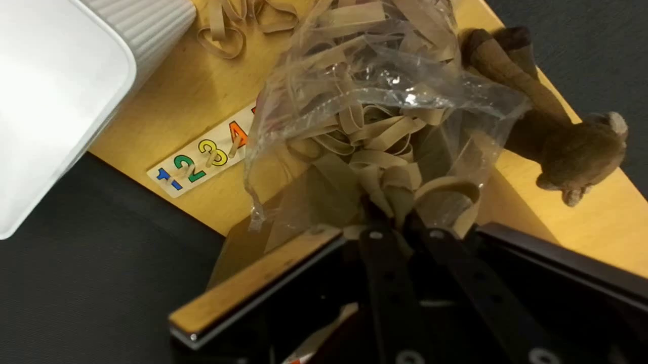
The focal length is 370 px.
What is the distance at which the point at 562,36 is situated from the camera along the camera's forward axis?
1103mm

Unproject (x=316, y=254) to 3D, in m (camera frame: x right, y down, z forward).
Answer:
(-0.002, 0.022, 0.114)

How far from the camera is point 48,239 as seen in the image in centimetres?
43.8

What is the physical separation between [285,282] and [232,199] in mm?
433

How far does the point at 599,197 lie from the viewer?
1.604 ft

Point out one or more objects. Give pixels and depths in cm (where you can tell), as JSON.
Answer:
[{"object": "held bands", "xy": [397, 187]}, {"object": "number strip", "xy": [202, 156], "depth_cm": 47.7}]

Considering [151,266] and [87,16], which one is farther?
[151,266]

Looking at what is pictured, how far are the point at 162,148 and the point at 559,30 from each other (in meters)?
1.164

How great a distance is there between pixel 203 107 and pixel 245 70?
0.245 ft

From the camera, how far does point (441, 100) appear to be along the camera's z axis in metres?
0.179

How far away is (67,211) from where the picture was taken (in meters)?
0.464

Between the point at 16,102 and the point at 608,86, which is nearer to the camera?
the point at 16,102

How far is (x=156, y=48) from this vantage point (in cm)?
29.4

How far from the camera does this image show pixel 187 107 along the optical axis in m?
0.446

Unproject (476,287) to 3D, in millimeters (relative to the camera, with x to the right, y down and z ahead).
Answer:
(37, 26, 91)

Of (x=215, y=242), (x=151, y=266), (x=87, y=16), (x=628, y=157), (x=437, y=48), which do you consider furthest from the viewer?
(x=628, y=157)

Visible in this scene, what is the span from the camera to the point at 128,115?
17.90 inches

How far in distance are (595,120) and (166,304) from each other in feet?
1.679
